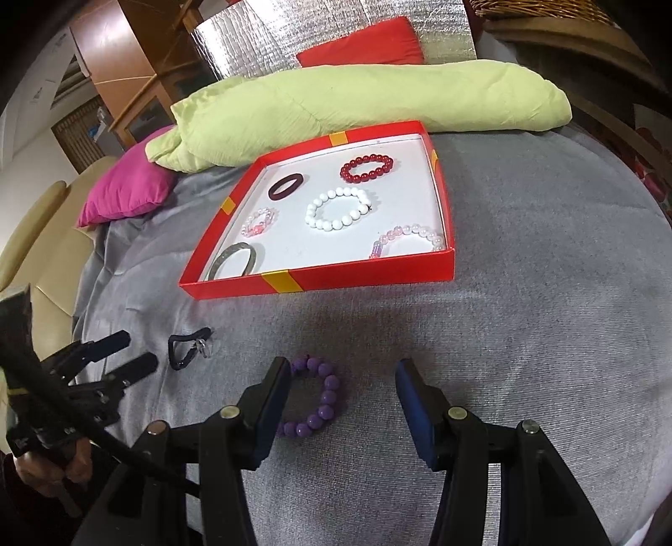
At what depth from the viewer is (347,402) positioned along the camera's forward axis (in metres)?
0.149

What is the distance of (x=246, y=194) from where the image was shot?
350 mm

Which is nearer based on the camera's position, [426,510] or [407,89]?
[426,510]

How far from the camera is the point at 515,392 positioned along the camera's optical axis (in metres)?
0.116

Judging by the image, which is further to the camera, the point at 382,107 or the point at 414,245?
the point at 382,107

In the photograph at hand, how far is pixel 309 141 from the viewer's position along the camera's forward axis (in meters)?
0.347

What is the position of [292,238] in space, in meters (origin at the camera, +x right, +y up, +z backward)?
(-0.049, 0.058, -0.251)

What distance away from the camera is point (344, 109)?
30.9 centimetres

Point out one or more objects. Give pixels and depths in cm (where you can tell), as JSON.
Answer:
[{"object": "grey blanket", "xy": [525, 336], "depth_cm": 13.1}, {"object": "red tray", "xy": [357, 279], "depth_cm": 18.6}, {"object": "purple bead bracelet", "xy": [317, 399]}]

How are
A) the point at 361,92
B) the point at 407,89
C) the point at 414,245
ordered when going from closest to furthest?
the point at 414,245
the point at 407,89
the point at 361,92

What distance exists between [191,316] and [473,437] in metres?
0.274

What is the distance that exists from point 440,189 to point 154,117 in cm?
115.7

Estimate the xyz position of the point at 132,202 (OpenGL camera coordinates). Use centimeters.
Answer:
(-55.8, 25.1, -49.0)

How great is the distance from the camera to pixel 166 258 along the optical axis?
0.364 m

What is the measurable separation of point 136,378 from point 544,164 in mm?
480

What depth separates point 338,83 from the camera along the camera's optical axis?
0.949 ft

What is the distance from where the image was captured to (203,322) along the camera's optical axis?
0.234 meters

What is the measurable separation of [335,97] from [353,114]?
42mm
